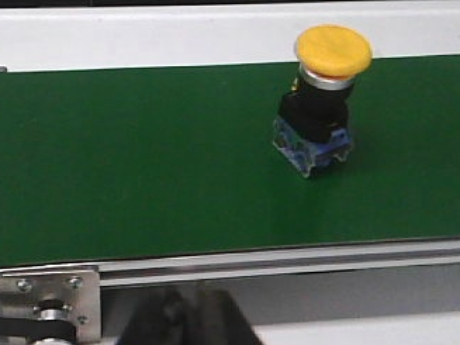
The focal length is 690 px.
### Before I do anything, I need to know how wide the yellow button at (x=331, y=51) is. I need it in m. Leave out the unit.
0.037

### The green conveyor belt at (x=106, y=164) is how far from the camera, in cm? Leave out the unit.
38.2

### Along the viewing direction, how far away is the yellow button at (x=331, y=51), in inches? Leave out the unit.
13.3

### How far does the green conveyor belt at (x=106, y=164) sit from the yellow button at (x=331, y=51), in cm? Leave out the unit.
13.5

